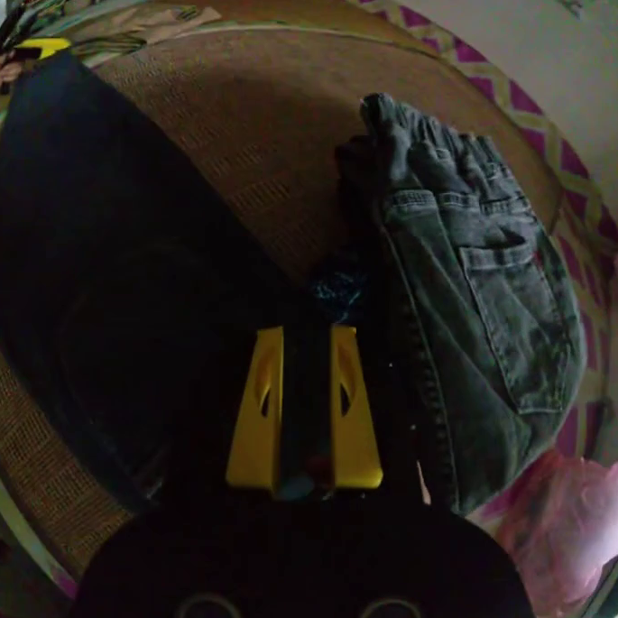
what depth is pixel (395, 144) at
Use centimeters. I'd say 20.9 cm.
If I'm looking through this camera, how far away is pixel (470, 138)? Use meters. Looks like 0.281 m.
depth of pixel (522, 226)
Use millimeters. The depth is 272 mm.
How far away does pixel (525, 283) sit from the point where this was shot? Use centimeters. Around 25.8 cm.
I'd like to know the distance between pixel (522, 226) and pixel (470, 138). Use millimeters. The distance is about 147 mm.
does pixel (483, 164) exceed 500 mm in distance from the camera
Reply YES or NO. NO.
